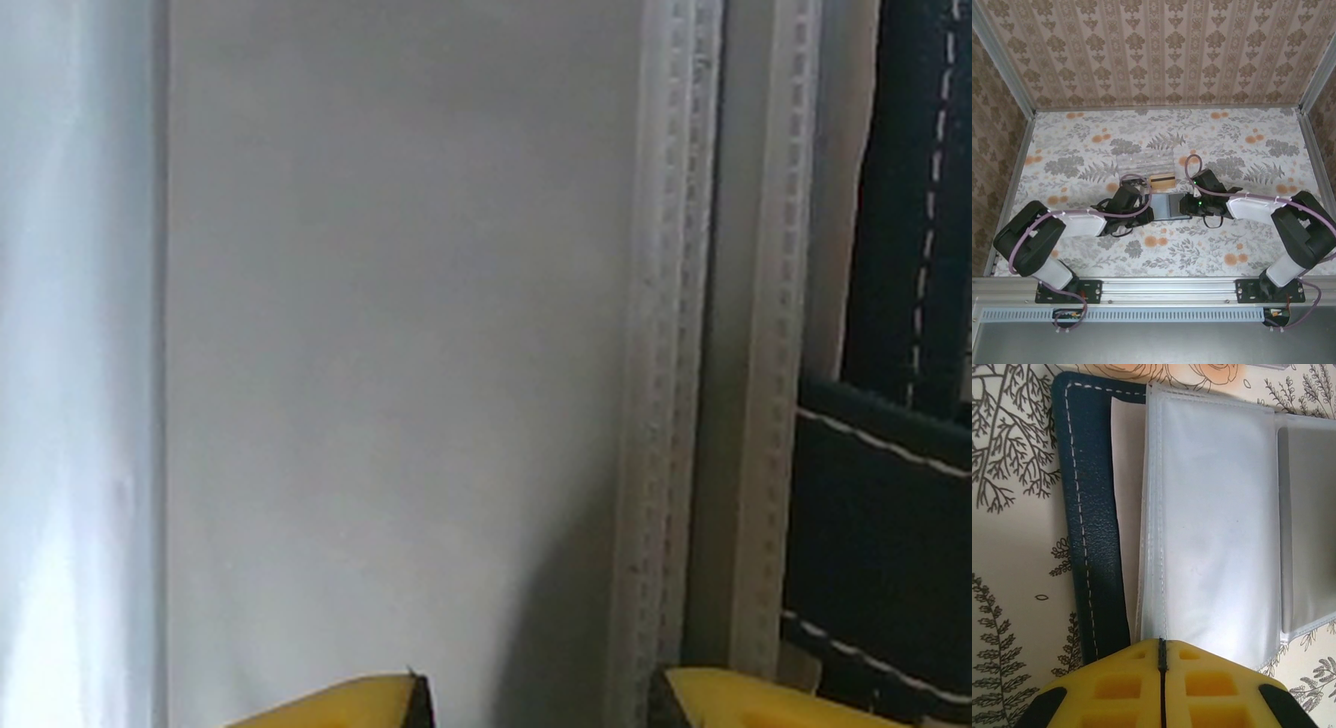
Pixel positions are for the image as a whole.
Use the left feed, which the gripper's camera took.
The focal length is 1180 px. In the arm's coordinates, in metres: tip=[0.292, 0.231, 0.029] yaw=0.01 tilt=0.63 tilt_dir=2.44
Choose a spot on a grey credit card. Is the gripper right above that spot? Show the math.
Grey credit card: pixel (402, 311)
Spot straight below the gripper: (574, 701)
Gap right in the image ≈ -0.016 m
Gap up in the image ≈ 0.032 m
Image right, in the arm's axes = (cos(yaw), sin(yaw)) = (cos(0.01), sin(0.01)) = (1.000, 0.010)
Image up, in the arm's axes = (-sin(yaw), cos(yaw)) = (-0.010, 1.000)
Move = gap right × image right + gap up × image up = -0.016 × (1.000, 0.010) + 0.032 × (-0.010, 1.000) = (-0.016, 0.032) m
Target = tip + move = (0.292, 0.231) + (-0.016, 0.032) = (0.276, 0.263) m
Length of the move = √((-0.016)² + 0.032²) = 0.036 m
Lined up (within 0.02 m)? 0.036 ≥ 0.02, so no
